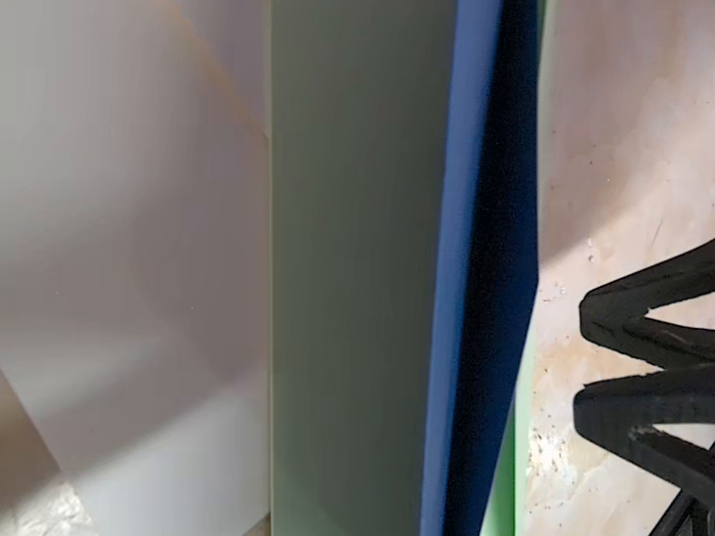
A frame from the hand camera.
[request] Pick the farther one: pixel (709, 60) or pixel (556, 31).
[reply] pixel (709, 60)
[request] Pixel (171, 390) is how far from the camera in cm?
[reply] 12.9
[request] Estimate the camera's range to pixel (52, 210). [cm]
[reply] 11.2
